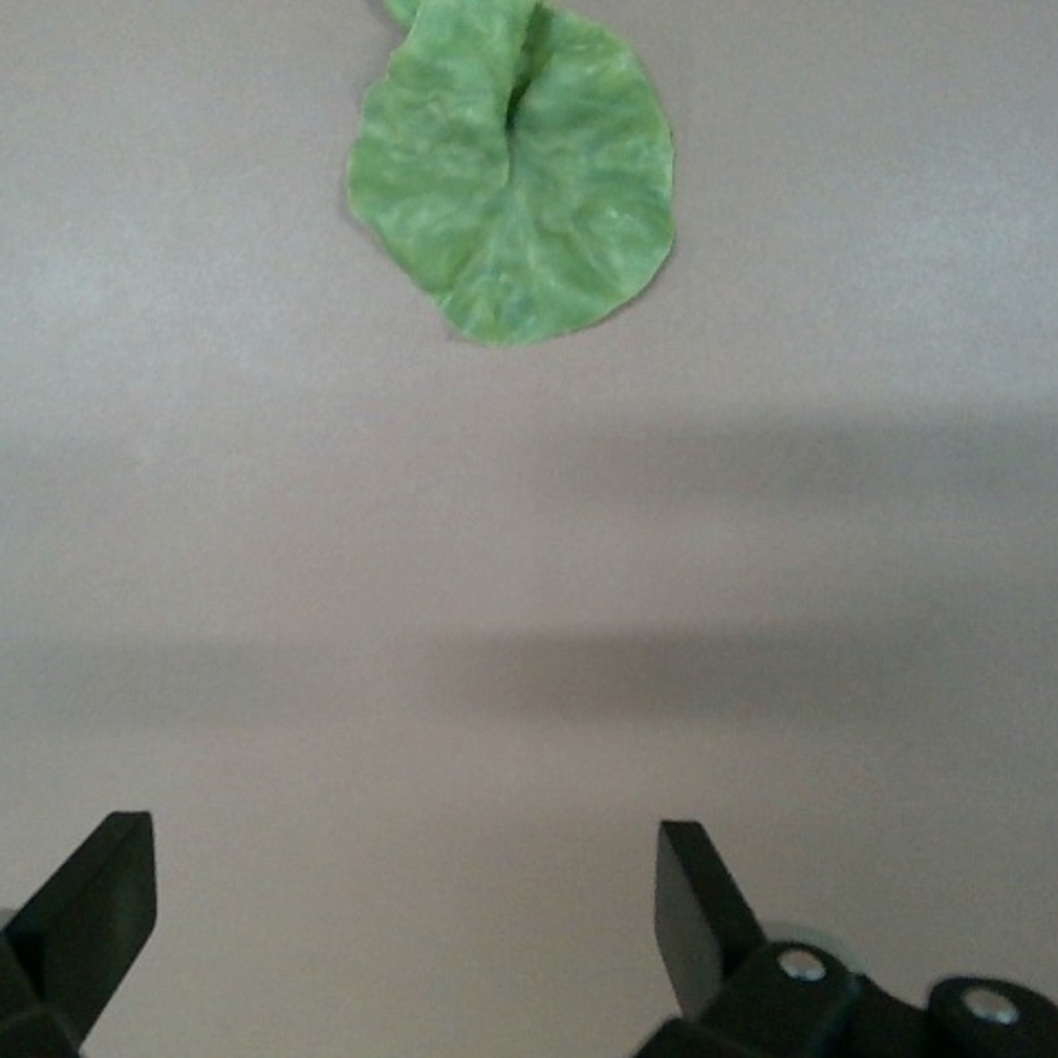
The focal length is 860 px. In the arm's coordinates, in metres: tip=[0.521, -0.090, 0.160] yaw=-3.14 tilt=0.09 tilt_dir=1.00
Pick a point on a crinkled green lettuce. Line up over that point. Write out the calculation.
Crinkled green lettuce: pixel (510, 170)
Going straight down, the gripper lands at: (456, 627)
Gap right in the picture ≈ 0.021 m
Gap up in the picture ≈ 0.164 m
Picture right, in the arm's axes = (cos(yaw), sin(yaw)) = (cos(-3.14), sin(-3.14)) = (-1.000, -0.002)
Picture up, in the arm's axes = (-sin(yaw), cos(yaw)) = (0.002, -1.000)
Move = gap right · picture right + gap up · picture up = 0.021 · (-1.000, -0.002) + 0.164 · (0.002, -1.000) = (-0.021, -0.164) m
Goal = tip + move = (0.521, -0.090) + (-0.021, -0.164) = (0.500, -0.254) m
Length of the move = √((-0.021)² + (-0.164)²) = 0.165 m
Lined up to begin with (within 0.02 m)? 0.165 ≥ 0.02, so no
